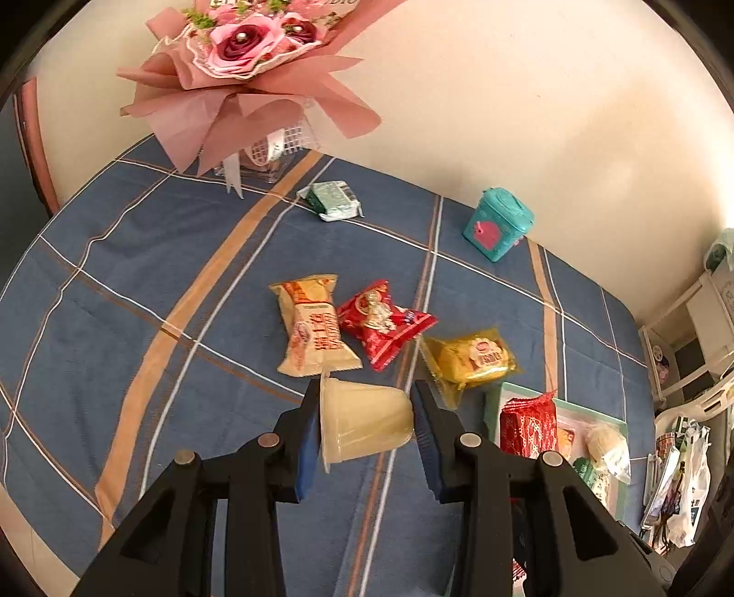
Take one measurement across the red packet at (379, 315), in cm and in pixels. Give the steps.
True span ~ 6.6 cm
Endpoints: (359, 292), (404, 343)
Apparent span = sqrt((404 - 359)**2 + (343 - 292)**2) = 68 px
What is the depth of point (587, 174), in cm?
32.5
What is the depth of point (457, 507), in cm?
20.6
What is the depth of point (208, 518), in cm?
5.5
